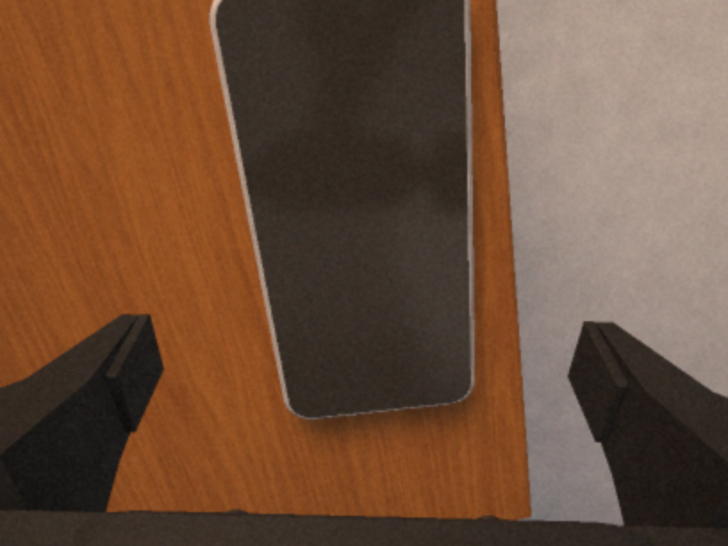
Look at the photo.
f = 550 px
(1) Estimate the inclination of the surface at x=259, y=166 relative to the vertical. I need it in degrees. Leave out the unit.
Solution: 90
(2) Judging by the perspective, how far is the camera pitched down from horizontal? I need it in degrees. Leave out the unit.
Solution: 65
